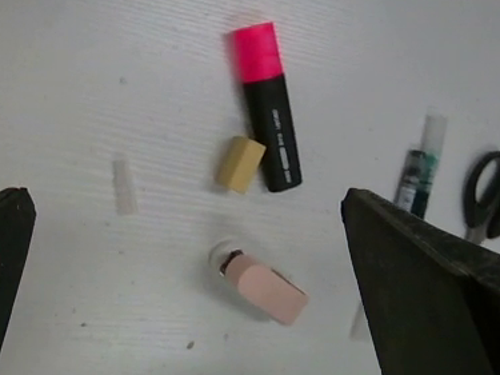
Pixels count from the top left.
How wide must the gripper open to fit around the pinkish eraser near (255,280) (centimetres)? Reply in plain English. roughly 2.3cm
